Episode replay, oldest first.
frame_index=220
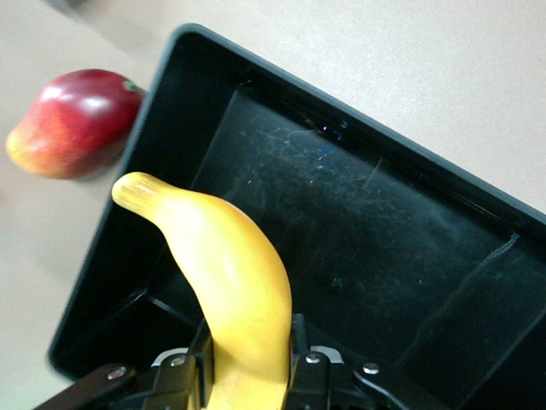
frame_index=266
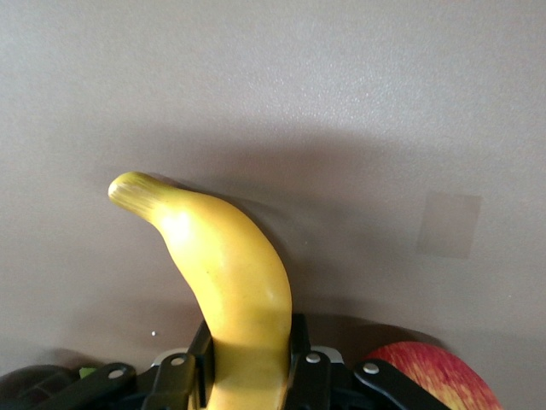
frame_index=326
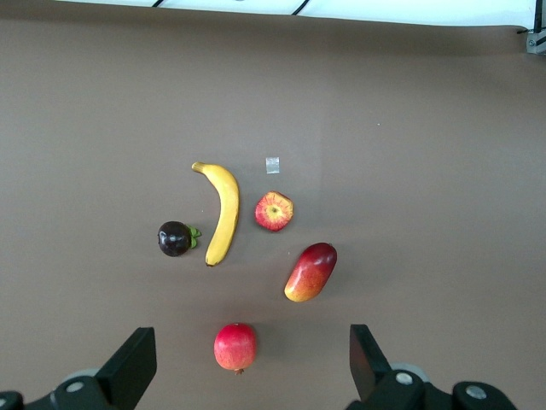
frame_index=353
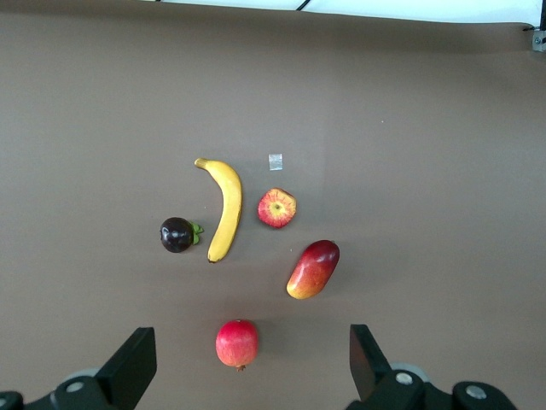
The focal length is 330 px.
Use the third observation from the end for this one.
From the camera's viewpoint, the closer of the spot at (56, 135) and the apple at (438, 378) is the apple at (438, 378).
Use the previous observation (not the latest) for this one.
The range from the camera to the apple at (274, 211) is 56 cm.
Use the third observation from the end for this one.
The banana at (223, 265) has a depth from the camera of 13 cm.
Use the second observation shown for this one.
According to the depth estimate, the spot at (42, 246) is 17 cm from the camera.
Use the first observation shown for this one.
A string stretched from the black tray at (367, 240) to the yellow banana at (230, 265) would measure 17 cm.
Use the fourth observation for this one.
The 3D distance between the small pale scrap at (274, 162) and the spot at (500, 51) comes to 48 cm.
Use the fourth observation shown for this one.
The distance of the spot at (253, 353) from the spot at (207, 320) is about 11 cm.
